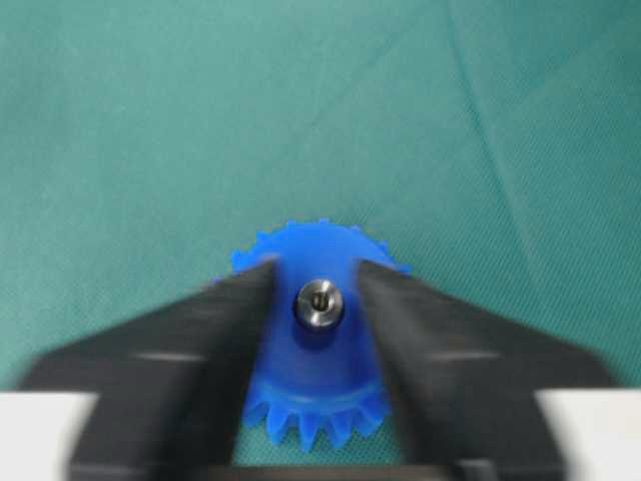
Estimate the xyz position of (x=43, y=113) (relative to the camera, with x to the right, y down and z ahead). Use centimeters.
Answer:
(-10.1, -5.0, 24.0)

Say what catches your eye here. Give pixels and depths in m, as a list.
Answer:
- gear [309, 382]: 0.163 m
- shaft [317, 303]: 0.164 m

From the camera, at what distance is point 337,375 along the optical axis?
0.16 metres

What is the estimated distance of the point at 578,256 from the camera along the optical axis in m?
0.23

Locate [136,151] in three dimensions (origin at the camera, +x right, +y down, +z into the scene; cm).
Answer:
(-6.5, -3.6, 23.5)

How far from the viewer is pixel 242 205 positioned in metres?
0.23

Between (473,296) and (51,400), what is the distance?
0.17 metres

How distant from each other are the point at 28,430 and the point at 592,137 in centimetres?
22.8

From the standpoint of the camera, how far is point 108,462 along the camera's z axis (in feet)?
0.26

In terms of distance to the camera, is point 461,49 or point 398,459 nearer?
point 398,459

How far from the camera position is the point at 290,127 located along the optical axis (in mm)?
242

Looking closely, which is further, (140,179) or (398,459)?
(140,179)

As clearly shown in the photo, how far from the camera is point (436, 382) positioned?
9.1 centimetres

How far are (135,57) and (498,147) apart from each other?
143 mm

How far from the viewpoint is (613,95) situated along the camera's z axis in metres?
0.26

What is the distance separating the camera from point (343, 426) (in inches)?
7.05

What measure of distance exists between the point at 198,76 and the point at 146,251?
73 mm

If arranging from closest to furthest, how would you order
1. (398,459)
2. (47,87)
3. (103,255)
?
(398,459), (103,255), (47,87)
